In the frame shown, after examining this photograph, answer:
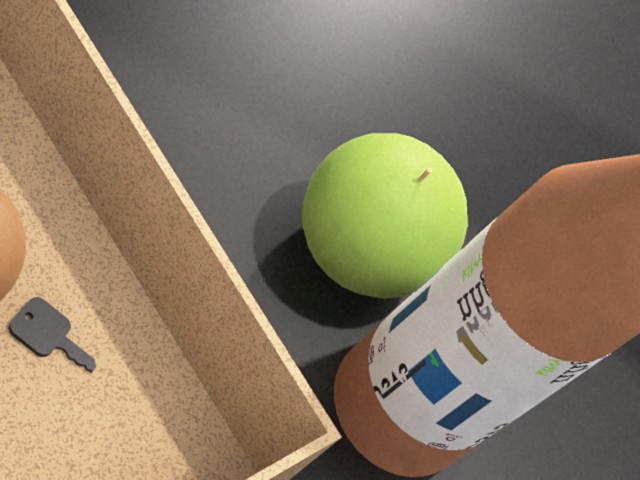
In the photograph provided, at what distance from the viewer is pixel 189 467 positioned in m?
0.76

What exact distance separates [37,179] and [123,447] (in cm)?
14.0

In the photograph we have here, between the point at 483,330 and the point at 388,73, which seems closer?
the point at 483,330

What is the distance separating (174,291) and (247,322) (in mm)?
54

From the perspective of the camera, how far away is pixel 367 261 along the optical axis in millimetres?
790

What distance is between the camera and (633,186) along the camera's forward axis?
63.1 centimetres

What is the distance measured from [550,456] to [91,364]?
0.25 meters

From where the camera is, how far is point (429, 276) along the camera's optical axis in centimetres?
80.5

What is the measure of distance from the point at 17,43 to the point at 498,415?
0.29 metres

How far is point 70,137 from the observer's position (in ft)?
2.59

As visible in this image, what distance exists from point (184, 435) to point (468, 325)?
0.15 m

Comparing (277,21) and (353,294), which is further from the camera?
(277,21)

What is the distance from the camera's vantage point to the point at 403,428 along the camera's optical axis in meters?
0.77

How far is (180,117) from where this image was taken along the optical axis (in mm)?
846

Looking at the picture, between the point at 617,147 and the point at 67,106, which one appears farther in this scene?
the point at 617,147

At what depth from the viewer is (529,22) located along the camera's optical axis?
3.235 ft

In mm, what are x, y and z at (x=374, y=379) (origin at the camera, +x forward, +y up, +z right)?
(772, -66, 26)

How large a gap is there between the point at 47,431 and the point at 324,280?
0.17 metres

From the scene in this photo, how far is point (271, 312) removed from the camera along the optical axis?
81.6 cm

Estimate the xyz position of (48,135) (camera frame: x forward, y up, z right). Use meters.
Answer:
(0.804, 0.052, -0.134)

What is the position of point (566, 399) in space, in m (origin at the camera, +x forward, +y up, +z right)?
(0.870, -0.085, 0.131)

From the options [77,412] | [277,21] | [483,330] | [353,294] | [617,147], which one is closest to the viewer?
[483,330]

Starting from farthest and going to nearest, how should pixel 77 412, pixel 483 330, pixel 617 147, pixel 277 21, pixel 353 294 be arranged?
pixel 617 147 → pixel 277 21 → pixel 353 294 → pixel 77 412 → pixel 483 330
